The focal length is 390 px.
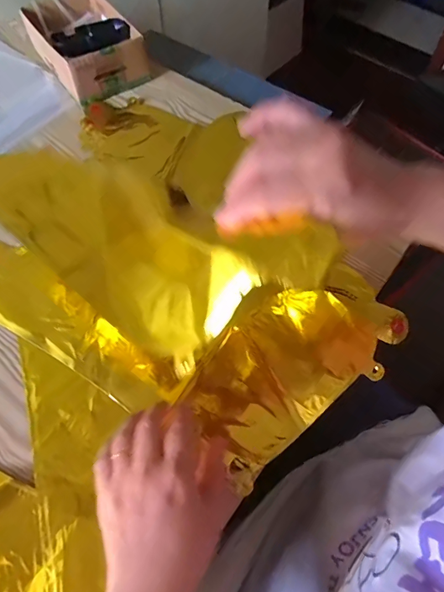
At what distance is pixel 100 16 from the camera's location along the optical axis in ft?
2.118

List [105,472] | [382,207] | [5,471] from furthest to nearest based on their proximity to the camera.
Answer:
1. [5,471]
2. [105,472]
3. [382,207]

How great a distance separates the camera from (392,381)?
624 millimetres

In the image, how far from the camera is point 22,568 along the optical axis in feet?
1.049

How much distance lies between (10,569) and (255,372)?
24.3 cm

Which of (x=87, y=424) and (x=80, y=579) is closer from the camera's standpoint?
(x=80, y=579)

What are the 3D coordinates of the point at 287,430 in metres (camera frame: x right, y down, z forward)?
(0.059, 0.121, 0.359)

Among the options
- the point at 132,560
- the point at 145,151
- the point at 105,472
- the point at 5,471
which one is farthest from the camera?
the point at 145,151

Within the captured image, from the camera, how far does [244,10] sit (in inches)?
54.20

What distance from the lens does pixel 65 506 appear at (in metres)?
0.337

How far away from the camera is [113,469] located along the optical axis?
0.303 m

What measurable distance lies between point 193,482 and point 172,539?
38 mm

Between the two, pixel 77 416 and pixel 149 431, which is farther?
pixel 77 416

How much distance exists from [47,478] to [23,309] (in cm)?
17.7

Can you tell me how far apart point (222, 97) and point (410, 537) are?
1.950 feet

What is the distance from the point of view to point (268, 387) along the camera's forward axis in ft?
1.208

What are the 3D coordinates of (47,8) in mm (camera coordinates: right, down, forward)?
(-282, -468, 625)

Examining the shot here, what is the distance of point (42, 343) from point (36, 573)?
0.636 ft

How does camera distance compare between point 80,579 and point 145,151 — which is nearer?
point 80,579

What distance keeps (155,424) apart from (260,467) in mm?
104

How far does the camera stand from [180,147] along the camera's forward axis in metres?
0.551

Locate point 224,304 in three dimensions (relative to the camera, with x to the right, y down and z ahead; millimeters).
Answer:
(2, 5, 252)

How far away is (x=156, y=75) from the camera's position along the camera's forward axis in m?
0.626
